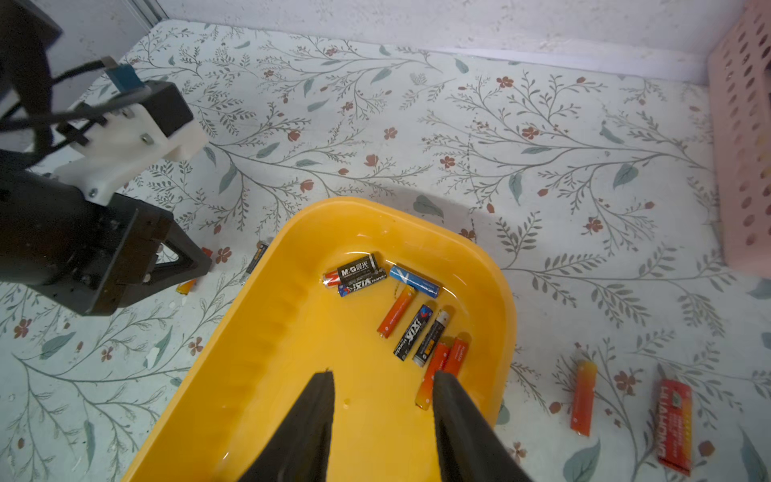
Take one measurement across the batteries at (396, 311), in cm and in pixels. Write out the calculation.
Real span ≈ 4.4 cm
Edge pixels: (381, 336), (411, 288)
Apparent span = √((411 − 381)² + (336 − 288)²) = 57 px
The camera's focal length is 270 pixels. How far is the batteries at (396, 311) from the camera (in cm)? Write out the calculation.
Depth = focal length × real span / apparent span = 270 × 4.4 / 57 = 20.8 cm
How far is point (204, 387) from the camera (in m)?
0.171
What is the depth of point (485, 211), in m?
0.256
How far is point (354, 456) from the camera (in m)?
0.191
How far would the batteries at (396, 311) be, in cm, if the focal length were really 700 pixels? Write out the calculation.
Depth = focal length × real span / apparent span = 700 × 4.4 / 57 = 54.0 cm
